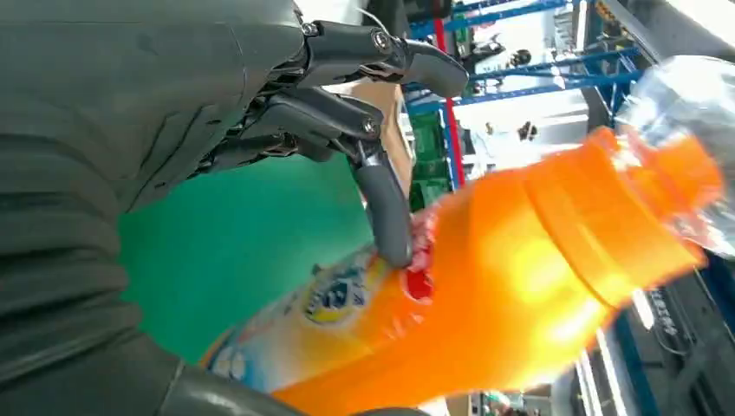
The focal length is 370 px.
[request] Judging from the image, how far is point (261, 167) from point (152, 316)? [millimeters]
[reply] 255 mm
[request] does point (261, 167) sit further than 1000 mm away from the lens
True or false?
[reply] False
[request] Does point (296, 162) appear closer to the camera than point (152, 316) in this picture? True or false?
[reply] False
